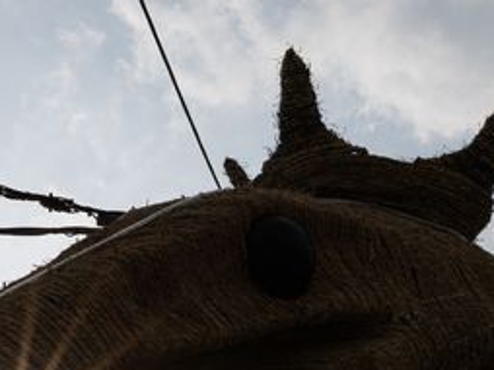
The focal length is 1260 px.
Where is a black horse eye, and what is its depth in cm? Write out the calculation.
Location: (281, 256)
Edges: (267, 217), (292, 298)
Span in pixels = √((292 − 267)² + (298 − 217)²) = 85 px
Physical span ≈ 25.0 cm
Distance from the camera = focal length × physical span ÷ span in pixels = 1260 × 25.0 ÷ 85 = 370.6 cm
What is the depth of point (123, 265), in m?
3.450
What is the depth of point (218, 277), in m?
3.630
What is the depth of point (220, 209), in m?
3.687
